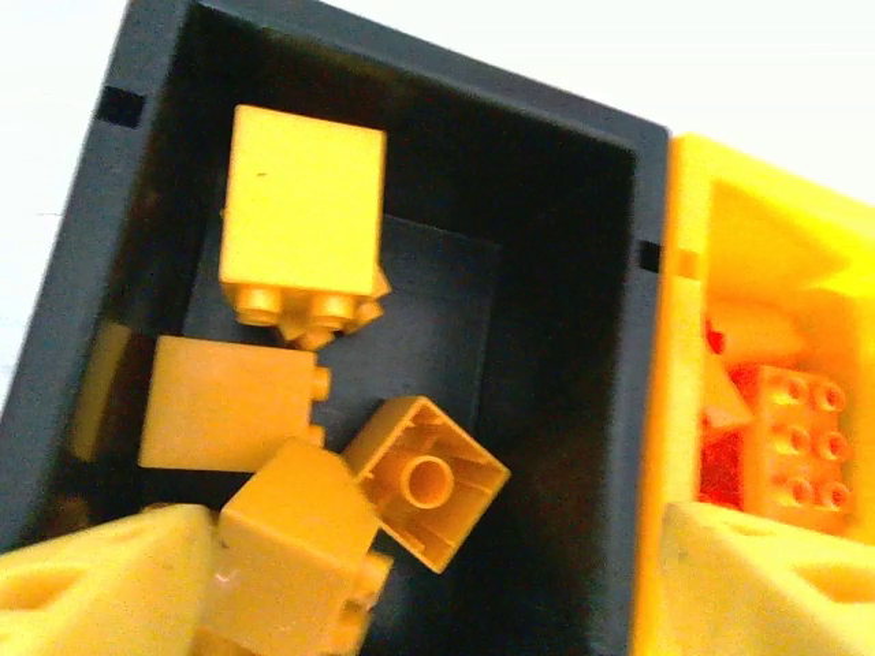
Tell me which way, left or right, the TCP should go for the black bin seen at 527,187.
right
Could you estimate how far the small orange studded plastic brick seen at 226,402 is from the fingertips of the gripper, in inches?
2.6 inches
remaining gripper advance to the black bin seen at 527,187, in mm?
86 millimeters
